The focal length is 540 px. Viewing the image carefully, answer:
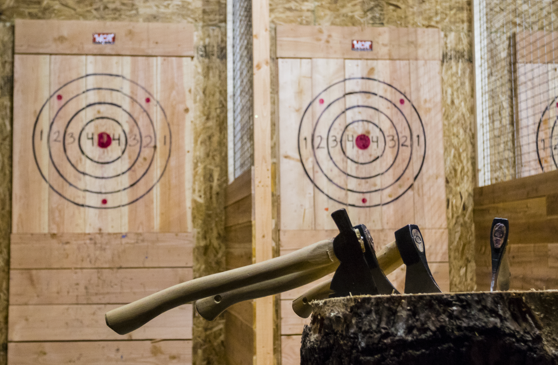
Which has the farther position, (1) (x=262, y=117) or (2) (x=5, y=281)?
(2) (x=5, y=281)

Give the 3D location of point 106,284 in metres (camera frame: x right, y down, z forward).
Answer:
(-0.99, 0.59, 3.09)

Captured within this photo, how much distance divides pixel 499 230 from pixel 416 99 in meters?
2.29

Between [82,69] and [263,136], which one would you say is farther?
[82,69]

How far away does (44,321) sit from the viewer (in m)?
3.05

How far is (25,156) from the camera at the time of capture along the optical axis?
3170 mm

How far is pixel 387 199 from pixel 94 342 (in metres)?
1.90

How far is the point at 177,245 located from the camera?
317 cm

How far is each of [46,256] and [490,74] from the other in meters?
2.89

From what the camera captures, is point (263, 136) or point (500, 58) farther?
point (500, 58)

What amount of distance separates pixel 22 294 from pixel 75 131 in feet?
3.23

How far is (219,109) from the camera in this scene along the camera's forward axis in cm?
332

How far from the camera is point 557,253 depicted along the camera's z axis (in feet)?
7.83

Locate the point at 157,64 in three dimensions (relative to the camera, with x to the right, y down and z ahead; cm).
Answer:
(-74, -72, 330)

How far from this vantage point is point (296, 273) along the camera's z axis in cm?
119

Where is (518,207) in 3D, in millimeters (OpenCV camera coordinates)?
(1228, 128, 2749)

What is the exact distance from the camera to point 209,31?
335 centimetres

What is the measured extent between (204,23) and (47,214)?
1.49 meters

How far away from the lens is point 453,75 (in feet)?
11.2

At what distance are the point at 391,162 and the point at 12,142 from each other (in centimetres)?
227

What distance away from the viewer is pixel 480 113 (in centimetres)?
334
